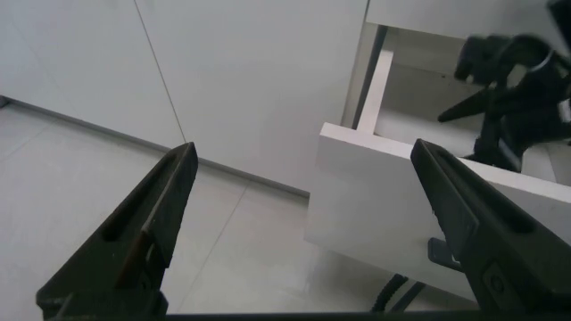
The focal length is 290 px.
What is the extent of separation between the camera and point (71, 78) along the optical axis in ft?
2.382

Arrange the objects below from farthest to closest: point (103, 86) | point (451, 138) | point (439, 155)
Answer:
point (103, 86) → point (451, 138) → point (439, 155)

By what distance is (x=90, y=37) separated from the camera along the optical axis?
1.966ft

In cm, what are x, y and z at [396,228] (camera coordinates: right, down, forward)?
(12.6, 7.1, 31.6)

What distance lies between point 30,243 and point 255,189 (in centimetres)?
59.4

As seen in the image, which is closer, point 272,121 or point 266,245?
point 272,121

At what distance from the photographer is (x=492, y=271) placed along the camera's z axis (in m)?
0.079

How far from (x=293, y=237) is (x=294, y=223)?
4.0cm

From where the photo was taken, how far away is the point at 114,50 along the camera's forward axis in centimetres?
60.2

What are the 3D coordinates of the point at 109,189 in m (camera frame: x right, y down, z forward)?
(-0.500, 0.074, 0.834)

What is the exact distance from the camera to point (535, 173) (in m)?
0.446

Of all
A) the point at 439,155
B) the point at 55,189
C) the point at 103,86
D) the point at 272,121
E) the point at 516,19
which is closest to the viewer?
the point at 439,155

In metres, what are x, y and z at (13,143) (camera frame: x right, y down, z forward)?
(-0.880, -0.068, 0.940)

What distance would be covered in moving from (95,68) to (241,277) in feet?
1.959

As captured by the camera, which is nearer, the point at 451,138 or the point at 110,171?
the point at 451,138

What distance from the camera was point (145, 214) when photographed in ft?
0.280

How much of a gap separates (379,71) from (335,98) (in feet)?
0.384

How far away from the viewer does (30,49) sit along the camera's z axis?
700 mm

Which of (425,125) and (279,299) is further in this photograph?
(279,299)

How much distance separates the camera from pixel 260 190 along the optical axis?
0.829 meters

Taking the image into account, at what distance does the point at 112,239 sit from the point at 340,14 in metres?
0.414

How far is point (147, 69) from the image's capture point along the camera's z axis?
60.9 centimetres

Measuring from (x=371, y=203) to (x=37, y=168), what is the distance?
3.346ft
